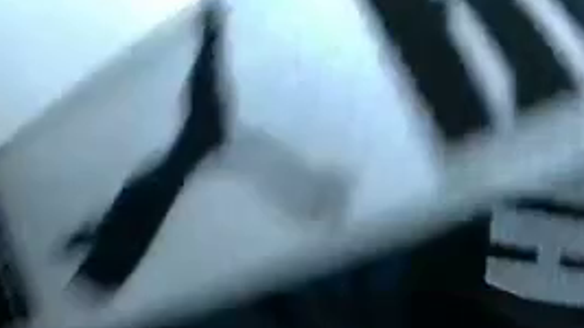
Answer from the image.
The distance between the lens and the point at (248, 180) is 2.9 in.
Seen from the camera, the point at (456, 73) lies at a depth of 2.9 in.
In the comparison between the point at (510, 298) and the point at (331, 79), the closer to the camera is the point at (331, 79).
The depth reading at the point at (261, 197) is 2.9 in.
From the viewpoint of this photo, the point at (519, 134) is 2.8 in away.
